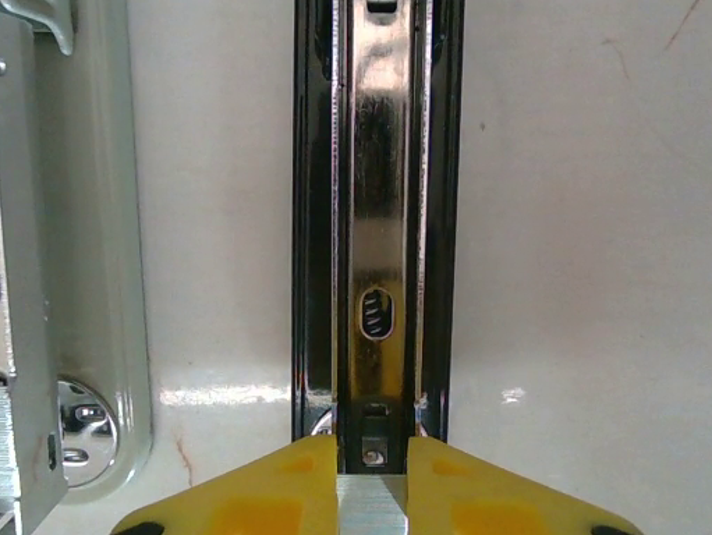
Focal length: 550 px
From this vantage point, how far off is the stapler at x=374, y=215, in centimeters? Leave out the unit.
9.4
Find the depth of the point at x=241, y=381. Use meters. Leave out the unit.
0.130
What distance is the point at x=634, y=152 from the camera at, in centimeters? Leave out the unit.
11.6
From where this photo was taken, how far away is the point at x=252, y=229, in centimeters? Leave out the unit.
12.2
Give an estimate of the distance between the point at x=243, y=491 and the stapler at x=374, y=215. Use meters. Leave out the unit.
0.048
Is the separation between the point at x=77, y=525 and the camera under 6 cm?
No.
